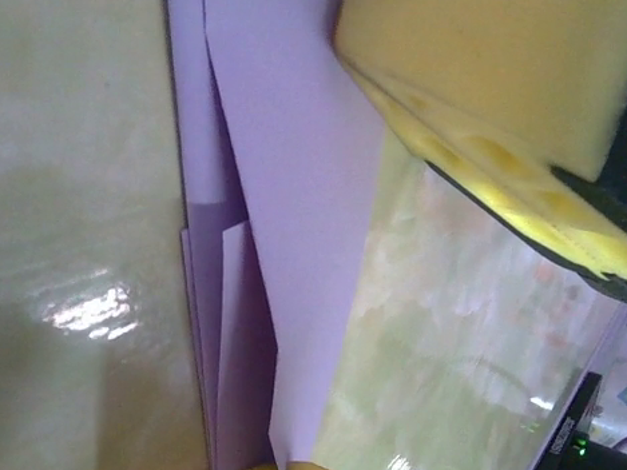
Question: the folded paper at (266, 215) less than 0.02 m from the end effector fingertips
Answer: nope

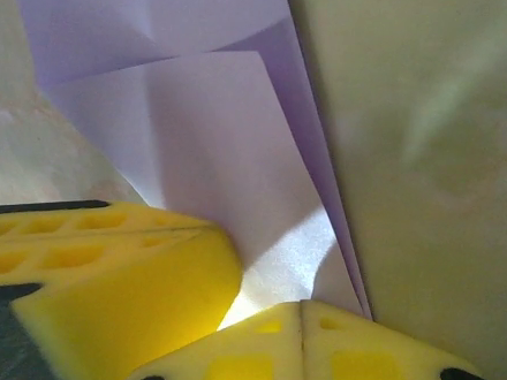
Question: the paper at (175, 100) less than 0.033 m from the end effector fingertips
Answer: nope

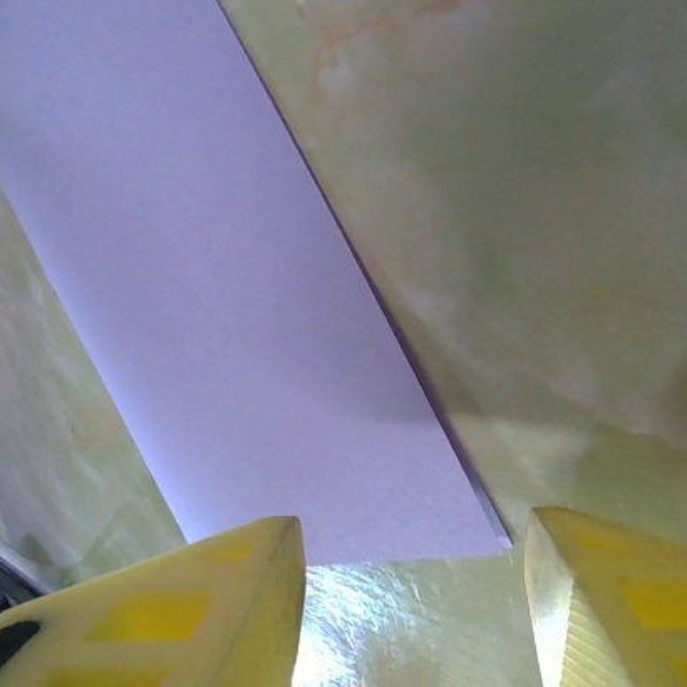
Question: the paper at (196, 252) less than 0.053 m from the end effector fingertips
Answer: nope

